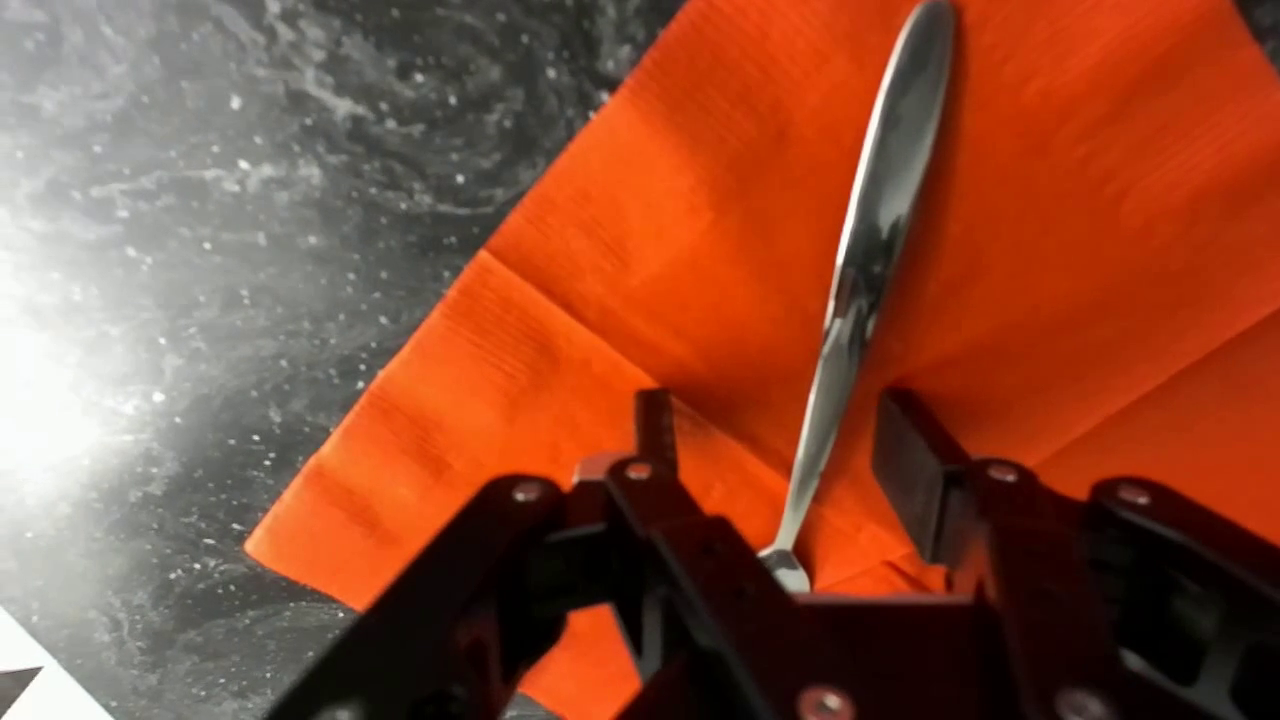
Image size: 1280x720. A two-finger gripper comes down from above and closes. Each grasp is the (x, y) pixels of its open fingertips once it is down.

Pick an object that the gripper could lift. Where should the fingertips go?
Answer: [[756, 380], [896, 392]]

